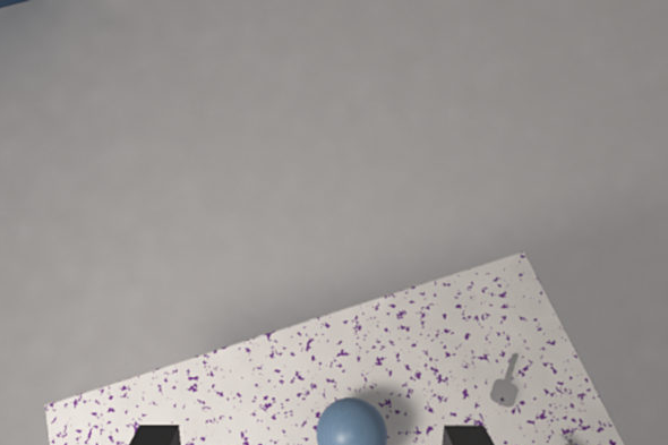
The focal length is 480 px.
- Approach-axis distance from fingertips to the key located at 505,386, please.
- about 30.4 cm
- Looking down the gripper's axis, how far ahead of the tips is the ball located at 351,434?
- about 22.8 cm
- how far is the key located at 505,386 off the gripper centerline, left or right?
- right by 20.0 cm
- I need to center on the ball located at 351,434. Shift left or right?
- right
